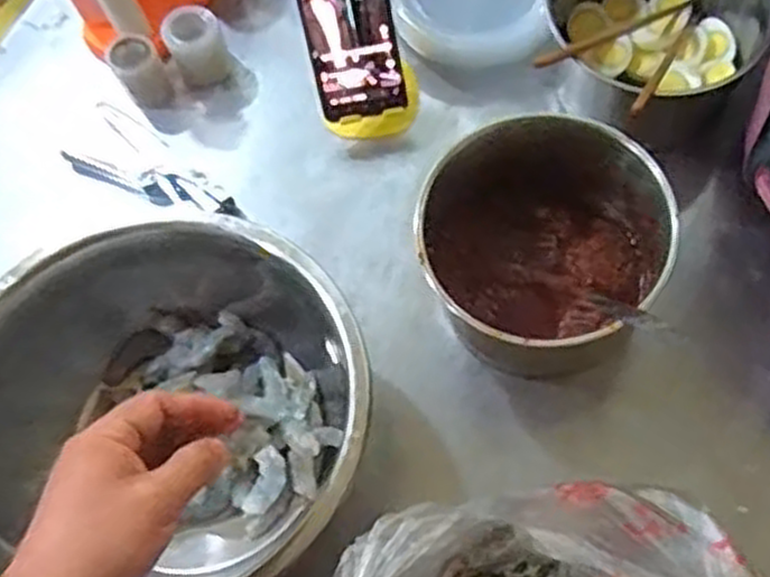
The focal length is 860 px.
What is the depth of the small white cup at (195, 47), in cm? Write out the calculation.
Edge pixels: (179, 7), (215, 86)
Physical size ≈ 7.9 cm
Apparent size = √((215 − 179)² + (86 − 7)²) = 87 px
Distance = focal length × physical size ÷ apparent size = 860 × 7.9 ÷ 87 = 78.1 cm
